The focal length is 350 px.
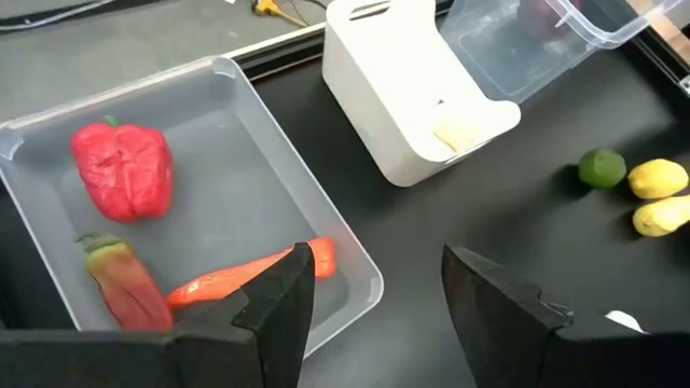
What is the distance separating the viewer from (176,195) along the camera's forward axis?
0.323m

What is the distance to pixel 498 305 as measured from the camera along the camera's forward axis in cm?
7.3

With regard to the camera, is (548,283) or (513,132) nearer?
(548,283)

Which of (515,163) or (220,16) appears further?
(220,16)

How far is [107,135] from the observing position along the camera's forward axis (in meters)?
0.264

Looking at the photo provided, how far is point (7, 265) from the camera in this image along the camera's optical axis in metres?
0.277

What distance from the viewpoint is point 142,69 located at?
1.330 metres

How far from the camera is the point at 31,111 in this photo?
1.180 m

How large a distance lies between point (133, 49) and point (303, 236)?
4.704 ft

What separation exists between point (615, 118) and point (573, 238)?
23.2 centimetres

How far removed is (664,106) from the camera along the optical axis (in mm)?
549

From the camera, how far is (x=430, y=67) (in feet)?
1.336

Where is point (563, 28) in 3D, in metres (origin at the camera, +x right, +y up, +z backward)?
(0.209, 0.164, -0.335)

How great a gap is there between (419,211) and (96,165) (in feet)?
0.967

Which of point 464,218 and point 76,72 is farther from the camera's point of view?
point 76,72

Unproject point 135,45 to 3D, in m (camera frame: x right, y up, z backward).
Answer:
(-0.838, 0.598, -1.361)

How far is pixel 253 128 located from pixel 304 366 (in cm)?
22.8
